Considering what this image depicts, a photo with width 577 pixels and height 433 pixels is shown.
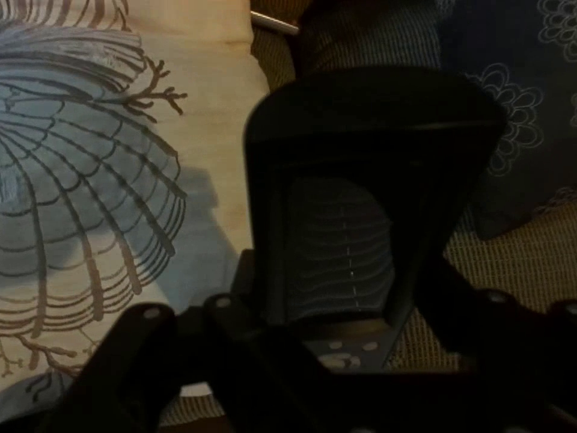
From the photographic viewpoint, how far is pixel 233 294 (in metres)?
0.125

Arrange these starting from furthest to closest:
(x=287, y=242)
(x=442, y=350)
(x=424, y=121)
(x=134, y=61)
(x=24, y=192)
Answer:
(x=442, y=350)
(x=134, y=61)
(x=24, y=192)
(x=287, y=242)
(x=424, y=121)

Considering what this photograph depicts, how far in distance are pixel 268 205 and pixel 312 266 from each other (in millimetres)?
30

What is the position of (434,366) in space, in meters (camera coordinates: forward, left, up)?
(0.422, -0.135, -0.141)

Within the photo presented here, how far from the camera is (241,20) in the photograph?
393 millimetres

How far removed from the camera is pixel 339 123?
9.4 cm

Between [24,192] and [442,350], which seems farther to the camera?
[442,350]

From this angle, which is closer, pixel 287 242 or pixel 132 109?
pixel 287 242

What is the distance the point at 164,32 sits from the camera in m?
0.351

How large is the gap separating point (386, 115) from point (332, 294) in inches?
2.61

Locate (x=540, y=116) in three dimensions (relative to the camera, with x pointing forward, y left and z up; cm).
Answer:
(38.9, -21.2, 8.4)

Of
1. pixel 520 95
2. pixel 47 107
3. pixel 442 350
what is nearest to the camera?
pixel 47 107

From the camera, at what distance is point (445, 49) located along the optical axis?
1.429 feet

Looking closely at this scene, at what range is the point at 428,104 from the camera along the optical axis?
3.78 inches

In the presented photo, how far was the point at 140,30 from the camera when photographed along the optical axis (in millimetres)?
342

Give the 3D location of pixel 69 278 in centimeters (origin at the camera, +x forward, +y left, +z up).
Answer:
(25.7, 13.2, -3.7)

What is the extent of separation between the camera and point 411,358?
1.378 feet

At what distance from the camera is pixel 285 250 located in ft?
0.402

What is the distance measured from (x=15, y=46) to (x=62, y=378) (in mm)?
224

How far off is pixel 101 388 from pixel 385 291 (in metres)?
0.090

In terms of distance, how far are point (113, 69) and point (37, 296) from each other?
157 millimetres

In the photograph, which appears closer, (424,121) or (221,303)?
(424,121)

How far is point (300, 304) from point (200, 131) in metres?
0.191
